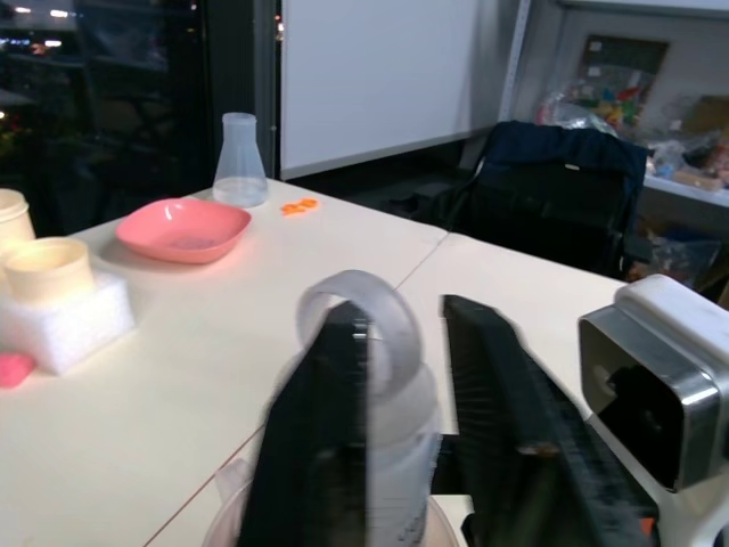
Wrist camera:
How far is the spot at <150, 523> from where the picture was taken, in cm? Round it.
Approximately 27 centimetres.

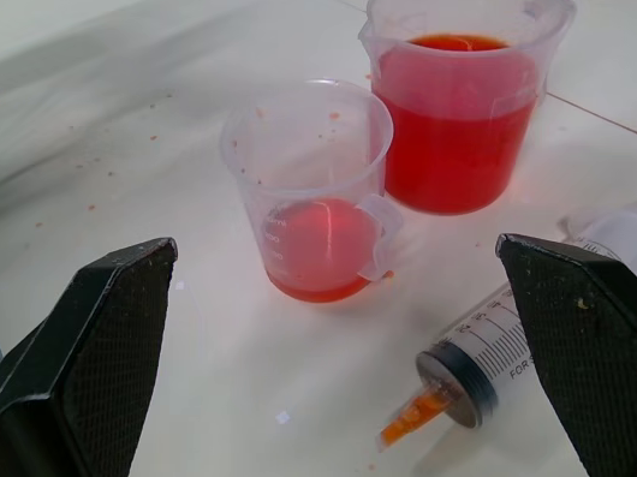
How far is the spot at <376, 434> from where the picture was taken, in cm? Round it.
Approximately 20 centimetres.

